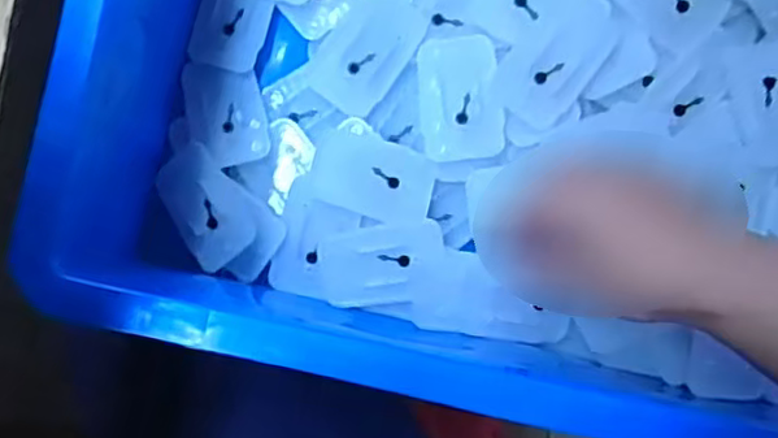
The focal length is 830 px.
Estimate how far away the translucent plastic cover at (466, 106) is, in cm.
47.2
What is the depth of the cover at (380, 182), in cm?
47.7
